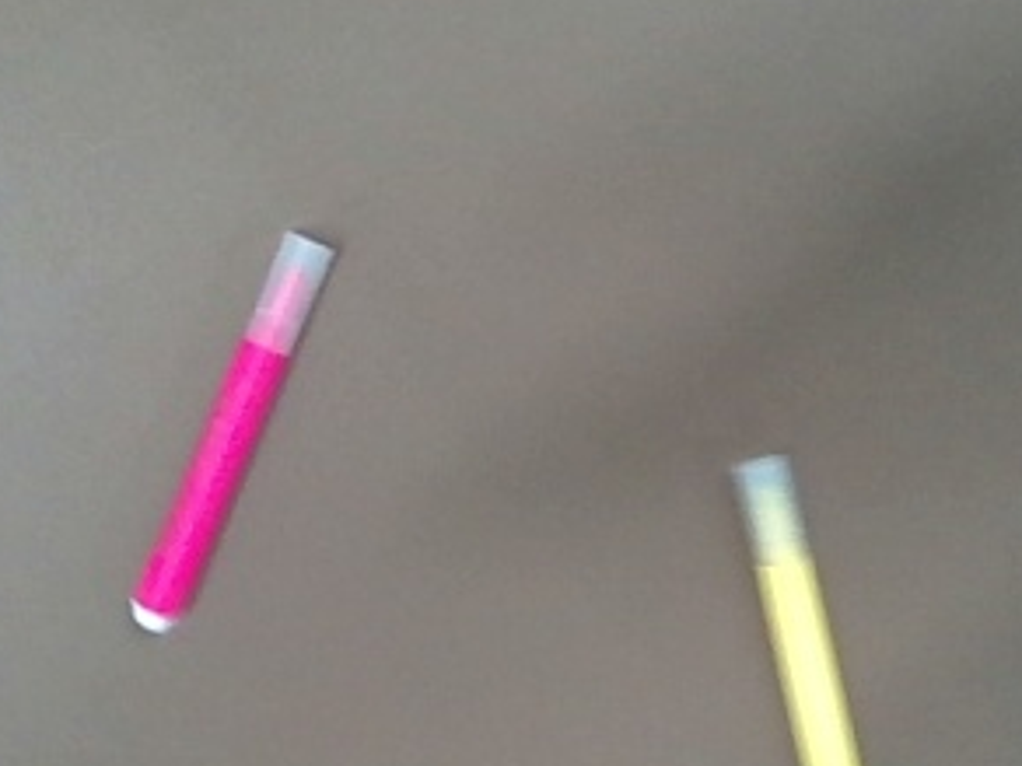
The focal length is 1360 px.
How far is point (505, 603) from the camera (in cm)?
45.4
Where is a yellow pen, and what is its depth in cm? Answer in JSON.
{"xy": [803, 638], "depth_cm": 46.3}
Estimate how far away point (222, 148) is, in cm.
41.2
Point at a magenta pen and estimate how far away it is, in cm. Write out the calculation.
Location: (229, 445)
Edges: (148, 631), (314, 238)
Size in pixels = √((314 − 148)² + (631 − 238)²) = 427 px
Actual size ≈ 13.8 cm
Depth = focal length × actual size ÷ size in pixels = 1360 × 13.8 ÷ 427 = 44.0 cm
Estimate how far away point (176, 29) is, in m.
0.403
